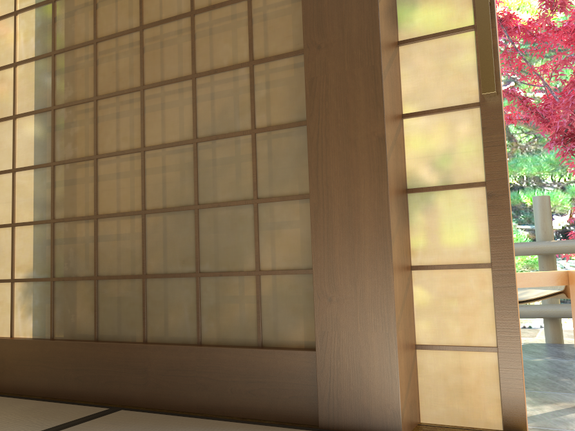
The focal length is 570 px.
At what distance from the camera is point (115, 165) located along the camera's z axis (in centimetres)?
233

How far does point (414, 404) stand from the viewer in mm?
1759

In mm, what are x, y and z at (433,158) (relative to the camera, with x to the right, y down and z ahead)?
(470, -185, 1834)

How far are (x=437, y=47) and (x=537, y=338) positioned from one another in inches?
151

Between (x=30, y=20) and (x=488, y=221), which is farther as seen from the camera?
(x=30, y=20)

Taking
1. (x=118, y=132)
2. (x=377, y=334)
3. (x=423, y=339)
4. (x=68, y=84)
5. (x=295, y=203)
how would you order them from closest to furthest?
1. (x=377, y=334)
2. (x=423, y=339)
3. (x=295, y=203)
4. (x=118, y=132)
5. (x=68, y=84)

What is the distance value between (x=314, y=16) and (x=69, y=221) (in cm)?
135

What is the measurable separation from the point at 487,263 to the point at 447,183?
0.28 metres

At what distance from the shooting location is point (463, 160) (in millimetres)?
1791

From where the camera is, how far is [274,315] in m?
1.95

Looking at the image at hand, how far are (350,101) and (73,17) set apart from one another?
1.45 m

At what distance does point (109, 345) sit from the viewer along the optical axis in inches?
87.2

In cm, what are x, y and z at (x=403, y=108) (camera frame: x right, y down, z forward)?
(39, -35, 189)

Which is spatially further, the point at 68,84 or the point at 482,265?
the point at 68,84

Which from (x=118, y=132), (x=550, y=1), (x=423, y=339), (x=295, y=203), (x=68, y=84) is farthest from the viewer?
(x=550, y=1)

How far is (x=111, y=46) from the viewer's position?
7.81ft

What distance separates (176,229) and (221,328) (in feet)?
1.36

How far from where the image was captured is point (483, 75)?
1.72 metres

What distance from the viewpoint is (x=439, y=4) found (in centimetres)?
185

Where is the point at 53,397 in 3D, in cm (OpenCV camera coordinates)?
(-95, 74, 234)

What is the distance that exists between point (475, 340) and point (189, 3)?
1.60m

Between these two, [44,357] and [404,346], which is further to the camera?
[44,357]

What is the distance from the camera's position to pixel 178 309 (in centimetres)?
213
